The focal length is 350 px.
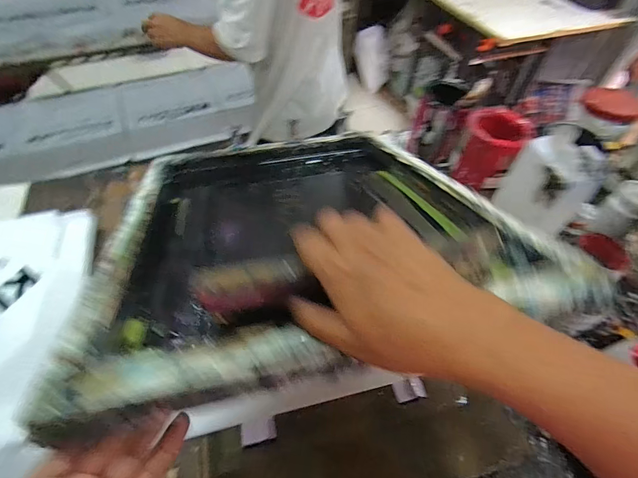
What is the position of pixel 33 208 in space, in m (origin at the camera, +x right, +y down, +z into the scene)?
(-0.535, -0.059, 0.655)

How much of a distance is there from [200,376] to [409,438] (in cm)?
34.0

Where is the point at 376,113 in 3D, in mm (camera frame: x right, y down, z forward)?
(411, -911, 2542)

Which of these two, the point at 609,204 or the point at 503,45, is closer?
the point at 609,204

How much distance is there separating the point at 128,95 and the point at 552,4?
193.1 centimetres

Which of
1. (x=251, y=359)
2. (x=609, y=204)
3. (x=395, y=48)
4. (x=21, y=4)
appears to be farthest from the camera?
(x=395, y=48)

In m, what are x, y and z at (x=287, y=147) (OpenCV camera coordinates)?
(-0.067, -0.192, 0.737)

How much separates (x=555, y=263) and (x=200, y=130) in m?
1.53

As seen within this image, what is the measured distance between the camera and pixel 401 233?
26.9 centimetres

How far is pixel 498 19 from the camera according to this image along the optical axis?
1.75 meters

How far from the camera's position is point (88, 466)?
240 mm

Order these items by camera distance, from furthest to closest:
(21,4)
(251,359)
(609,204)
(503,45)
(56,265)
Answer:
(503,45) → (21,4) → (609,204) → (56,265) → (251,359)

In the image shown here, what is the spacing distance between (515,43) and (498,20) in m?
0.42

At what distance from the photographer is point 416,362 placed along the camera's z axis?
8.31 inches

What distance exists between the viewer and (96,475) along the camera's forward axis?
240 millimetres

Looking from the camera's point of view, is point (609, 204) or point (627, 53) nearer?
point (609, 204)

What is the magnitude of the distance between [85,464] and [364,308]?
0.708ft

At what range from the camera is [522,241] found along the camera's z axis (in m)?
0.37

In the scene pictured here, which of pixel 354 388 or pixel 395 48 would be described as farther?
pixel 395 48

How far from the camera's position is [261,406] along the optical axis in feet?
1.57

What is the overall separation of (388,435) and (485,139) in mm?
488

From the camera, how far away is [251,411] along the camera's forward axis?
475mm

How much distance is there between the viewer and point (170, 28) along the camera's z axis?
3.000ft
